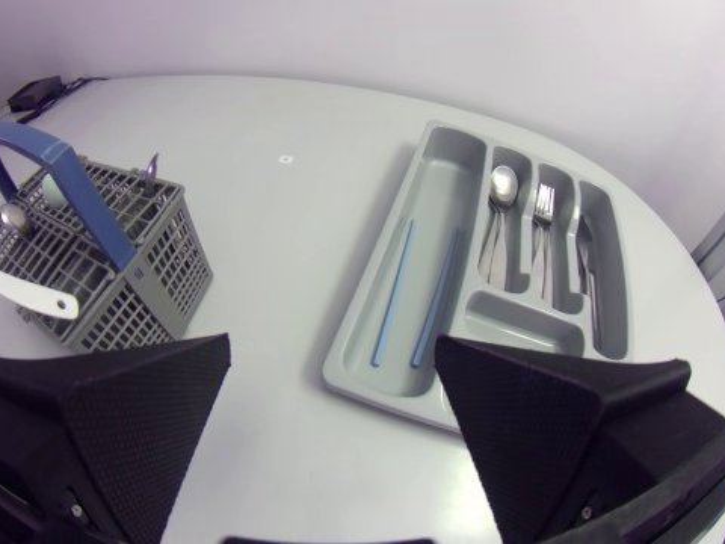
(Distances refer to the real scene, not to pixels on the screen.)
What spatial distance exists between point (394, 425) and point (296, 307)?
13.7cm

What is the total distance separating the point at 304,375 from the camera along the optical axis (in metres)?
0.276

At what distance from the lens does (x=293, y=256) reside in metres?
0.346

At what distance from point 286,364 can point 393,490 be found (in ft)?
0.451

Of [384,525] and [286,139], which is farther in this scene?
[286,139]

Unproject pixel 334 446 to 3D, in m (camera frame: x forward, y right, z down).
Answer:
(0.244, -0.020, 0.137)

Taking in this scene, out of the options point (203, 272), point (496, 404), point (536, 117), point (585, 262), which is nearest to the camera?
point (496, 404)

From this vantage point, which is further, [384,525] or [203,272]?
[203,272]

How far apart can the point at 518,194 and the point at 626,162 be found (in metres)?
0.410

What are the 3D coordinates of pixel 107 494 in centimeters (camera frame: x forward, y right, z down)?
(3.8, -4.3, 4.0)

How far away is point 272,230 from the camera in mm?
362

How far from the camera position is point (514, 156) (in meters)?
0.406

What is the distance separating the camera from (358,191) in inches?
16.12

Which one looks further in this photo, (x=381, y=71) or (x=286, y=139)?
(x=381, y=71)

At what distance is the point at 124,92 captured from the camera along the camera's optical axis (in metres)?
0.570

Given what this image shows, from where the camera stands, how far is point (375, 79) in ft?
1.901

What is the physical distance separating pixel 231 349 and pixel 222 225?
15.1 centimetres

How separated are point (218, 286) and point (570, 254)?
1.270 feet

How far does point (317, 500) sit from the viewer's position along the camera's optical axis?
0.217 meters

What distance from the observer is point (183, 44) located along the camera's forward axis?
0.559 m

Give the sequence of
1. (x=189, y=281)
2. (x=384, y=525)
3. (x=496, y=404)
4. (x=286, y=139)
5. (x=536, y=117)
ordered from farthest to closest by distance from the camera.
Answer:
(x=536, y=117) → (x=286, y=139) → (x=189, y=281) → (x=384, y=525) → (x=496, y=404)

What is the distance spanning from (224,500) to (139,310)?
0.160 metres

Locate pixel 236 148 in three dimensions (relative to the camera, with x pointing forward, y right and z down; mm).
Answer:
(447, -179, -176)
